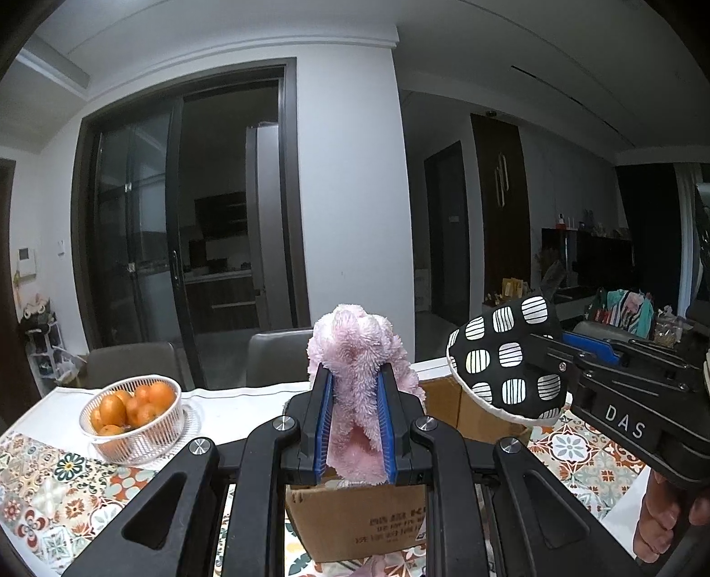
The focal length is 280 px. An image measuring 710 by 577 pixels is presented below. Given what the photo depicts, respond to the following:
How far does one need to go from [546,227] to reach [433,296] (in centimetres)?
181.4

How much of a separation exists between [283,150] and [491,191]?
6.702ft

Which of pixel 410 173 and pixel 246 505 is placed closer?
pixel 246 505

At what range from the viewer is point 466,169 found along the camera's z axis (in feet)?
8.546

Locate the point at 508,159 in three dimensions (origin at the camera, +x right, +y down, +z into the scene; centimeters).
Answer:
(161.9, -137.6, 239.2)

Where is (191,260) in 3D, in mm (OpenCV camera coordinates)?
(-2227, -397, 3314)

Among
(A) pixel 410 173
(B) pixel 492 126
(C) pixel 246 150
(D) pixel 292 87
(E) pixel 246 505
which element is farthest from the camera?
(A) pixel 410 173

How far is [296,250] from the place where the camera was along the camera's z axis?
142.4 centimetres

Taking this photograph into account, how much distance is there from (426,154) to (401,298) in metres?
2.749

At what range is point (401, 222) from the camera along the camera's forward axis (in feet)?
4.930

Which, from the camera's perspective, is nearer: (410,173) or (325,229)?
(325,229)

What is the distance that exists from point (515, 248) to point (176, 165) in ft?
9.911

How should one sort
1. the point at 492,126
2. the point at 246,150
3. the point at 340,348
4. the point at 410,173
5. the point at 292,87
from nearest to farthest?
the point at 340,348
the point at 292,87
the point at 246,150
the point at 492,126
the point at 410,173

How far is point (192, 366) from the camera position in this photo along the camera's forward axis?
1475 mm

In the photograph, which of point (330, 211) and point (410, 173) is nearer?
point (330, 211)

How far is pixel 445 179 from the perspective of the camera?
10.138ft

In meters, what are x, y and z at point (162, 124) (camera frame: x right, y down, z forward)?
(-1.208, -1.055, 1.217)

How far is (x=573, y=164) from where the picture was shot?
258.4 cm

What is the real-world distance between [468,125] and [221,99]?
91.30 inches

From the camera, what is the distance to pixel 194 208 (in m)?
3.145

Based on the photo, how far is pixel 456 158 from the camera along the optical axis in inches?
108.34

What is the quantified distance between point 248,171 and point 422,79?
1.695m

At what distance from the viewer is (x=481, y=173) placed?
2.368m
